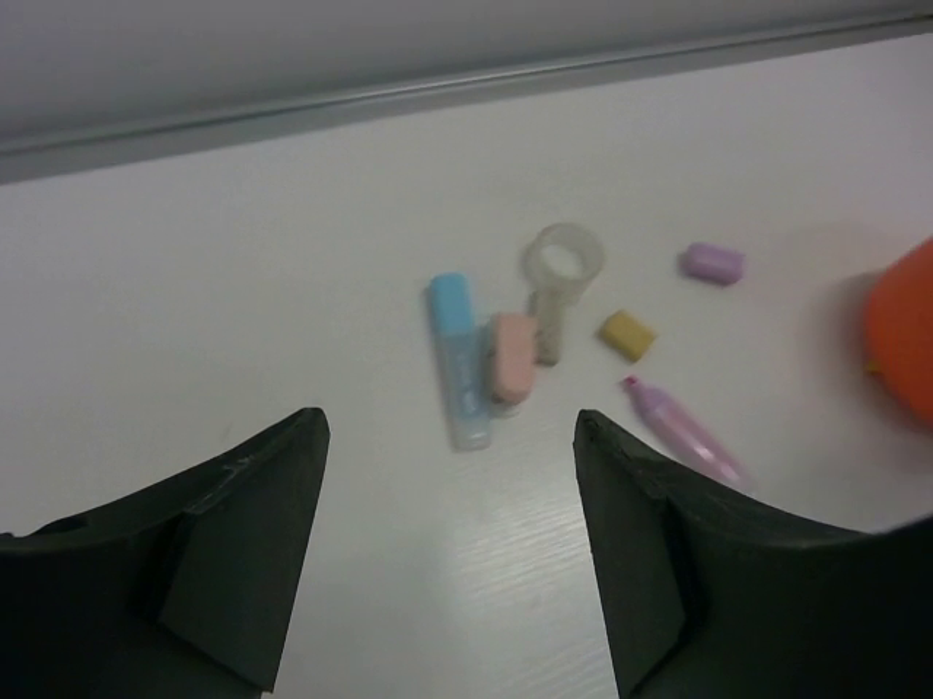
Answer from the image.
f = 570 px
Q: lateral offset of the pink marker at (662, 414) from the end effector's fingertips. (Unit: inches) Looks like 5 inches right.
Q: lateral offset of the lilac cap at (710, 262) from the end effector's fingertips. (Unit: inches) Looks like 7 inches right.
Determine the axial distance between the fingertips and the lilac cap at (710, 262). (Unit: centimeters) Roughly 23 centimeters.
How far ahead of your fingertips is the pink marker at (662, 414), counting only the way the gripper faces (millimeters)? Something like 123 millimeters.
